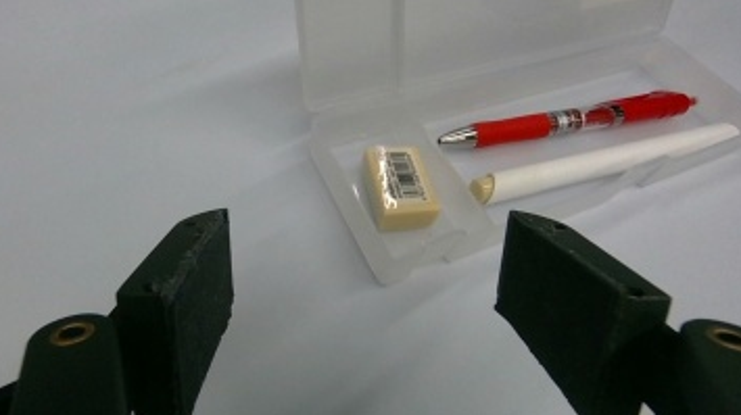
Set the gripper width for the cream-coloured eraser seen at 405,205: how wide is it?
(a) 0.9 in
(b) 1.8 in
(a) 0.9 in
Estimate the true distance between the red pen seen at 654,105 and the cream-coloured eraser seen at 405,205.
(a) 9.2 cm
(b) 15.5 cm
(b) 15.5 cm
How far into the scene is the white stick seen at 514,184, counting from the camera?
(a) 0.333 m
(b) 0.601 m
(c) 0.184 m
(c) 0.184 m
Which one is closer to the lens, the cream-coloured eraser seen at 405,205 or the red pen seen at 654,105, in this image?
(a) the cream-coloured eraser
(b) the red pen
(a) the cream-coloured eraser
